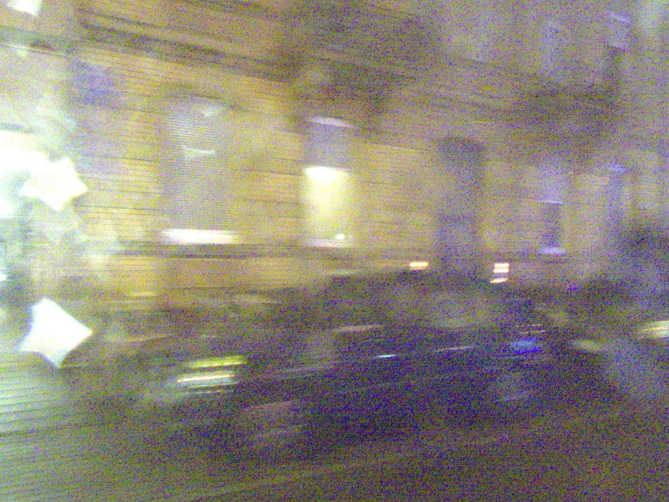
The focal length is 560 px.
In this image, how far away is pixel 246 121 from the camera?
8929 mm

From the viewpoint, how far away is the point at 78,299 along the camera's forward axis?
7807 millimetres

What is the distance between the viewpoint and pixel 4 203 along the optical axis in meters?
17.7

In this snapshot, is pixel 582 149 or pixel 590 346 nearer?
pixel 590 346

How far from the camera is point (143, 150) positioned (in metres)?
8.23

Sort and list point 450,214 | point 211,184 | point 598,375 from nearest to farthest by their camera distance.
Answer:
1. point 598,375
2. point 211,184
3. point 450,214

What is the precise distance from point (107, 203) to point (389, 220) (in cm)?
470

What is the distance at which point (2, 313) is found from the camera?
13552mm

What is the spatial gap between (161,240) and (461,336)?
4.94 m

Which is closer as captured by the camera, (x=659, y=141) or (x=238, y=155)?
(x=238, y=155)

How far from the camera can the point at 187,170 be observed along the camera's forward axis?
8.70 metres

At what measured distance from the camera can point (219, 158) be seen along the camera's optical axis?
8954 mm

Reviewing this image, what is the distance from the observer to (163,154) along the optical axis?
836 cm

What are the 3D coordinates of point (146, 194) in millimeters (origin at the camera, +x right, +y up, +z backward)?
(-2694, 779, -8253)

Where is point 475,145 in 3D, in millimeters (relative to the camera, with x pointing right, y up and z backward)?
(2889, 2081, -11429)

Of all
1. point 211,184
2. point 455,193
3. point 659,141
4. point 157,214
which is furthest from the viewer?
point 659,141

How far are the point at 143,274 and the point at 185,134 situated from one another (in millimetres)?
2127

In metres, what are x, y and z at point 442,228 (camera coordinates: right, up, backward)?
(2.10, 0.41, -10.81)

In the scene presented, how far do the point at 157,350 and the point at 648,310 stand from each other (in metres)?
6.52

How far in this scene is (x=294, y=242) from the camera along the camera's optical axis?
30.4 ft

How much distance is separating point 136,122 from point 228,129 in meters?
1.41

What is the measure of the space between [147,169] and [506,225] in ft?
23.3
